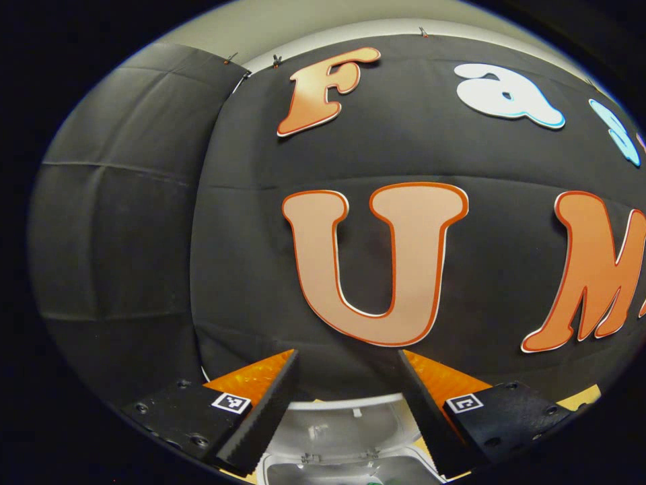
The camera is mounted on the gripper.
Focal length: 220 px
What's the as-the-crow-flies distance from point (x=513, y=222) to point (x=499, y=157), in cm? 13.3
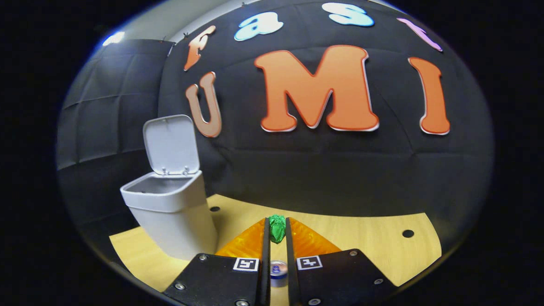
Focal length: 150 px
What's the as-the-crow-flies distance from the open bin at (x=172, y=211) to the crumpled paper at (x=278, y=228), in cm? 22.2
